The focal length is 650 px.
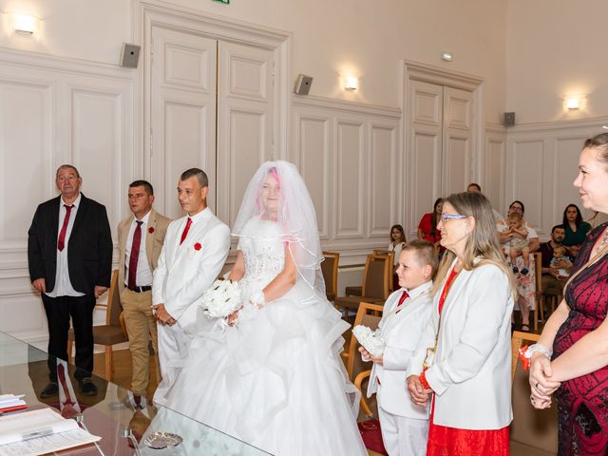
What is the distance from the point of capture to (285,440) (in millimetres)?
3244

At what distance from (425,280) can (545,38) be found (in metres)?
8.73

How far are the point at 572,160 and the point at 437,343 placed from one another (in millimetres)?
8579

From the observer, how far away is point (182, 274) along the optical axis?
4.53m

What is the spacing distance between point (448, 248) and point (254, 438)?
54.2 inches

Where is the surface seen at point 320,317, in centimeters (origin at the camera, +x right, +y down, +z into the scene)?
(9, 49, 359)

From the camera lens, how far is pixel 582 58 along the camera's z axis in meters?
10.1

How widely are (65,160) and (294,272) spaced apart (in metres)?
3.38

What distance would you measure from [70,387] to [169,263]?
82.4 inches

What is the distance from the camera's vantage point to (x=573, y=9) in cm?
1023

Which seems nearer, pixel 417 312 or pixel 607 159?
pixel 607 159

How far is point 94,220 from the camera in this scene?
5277 millimetres

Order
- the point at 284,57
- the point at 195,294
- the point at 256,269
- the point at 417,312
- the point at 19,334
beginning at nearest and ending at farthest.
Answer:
1. the point at 417,312
2. the point at 256,269
3. the point at 195,294
4. the point at 19,334
5. the point at 284,57

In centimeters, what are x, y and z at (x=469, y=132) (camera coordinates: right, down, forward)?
(267, -154, 1054)

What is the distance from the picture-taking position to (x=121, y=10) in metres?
6.38

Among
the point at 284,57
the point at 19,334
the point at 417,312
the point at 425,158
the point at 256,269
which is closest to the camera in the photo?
the point at 417,312

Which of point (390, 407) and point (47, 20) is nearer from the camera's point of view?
point (390, 407)

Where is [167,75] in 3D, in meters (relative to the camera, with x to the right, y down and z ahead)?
(-1.42, -1.59, 6.84)

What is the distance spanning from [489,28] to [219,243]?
793 centimetres

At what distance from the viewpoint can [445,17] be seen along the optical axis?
388 inches

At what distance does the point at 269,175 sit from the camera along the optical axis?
146 inches

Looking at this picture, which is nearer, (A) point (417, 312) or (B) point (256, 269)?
(A) point (417, 312)

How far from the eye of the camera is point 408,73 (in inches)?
369
